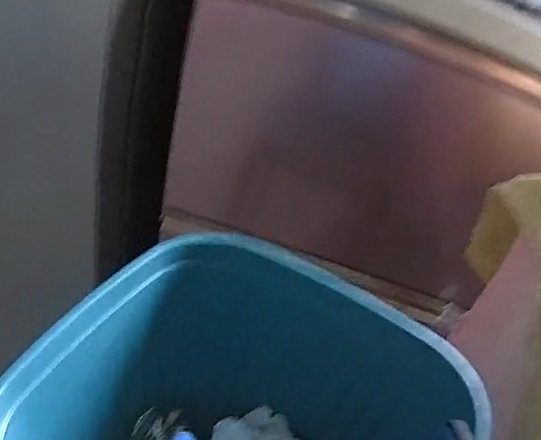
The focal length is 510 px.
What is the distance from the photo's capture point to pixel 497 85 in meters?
0.473

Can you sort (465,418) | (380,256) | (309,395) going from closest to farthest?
(465,418)
(309,395)
(380,256)

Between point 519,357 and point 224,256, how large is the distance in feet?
0.571

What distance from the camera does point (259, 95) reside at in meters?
0.548

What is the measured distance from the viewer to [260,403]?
0.304 meters

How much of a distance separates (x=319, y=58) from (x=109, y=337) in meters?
0.374

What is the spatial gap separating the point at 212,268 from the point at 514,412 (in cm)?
17.4

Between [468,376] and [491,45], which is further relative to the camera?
[491,45]

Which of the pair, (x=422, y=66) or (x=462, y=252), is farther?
(x=462, y=252)

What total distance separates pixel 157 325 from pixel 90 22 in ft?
1.046

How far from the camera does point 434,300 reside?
2.071 feet

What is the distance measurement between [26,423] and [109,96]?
379 mm

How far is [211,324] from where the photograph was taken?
11.30 inches

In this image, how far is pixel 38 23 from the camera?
44.8cm

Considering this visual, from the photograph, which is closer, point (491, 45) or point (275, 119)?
point (491, 45)

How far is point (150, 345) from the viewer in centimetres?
27.4

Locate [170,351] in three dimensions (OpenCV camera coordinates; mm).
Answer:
(-59, 75, 287)

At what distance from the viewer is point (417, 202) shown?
0.569 metres

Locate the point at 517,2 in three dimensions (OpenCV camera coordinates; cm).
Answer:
(32.1, -30.8, 59.2)

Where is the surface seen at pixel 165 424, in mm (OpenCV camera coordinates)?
(-68, 126, 298)

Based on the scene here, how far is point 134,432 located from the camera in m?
0.293

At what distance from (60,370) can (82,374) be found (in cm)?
2.1

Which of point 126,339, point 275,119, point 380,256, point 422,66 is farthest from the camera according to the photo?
point 380,256
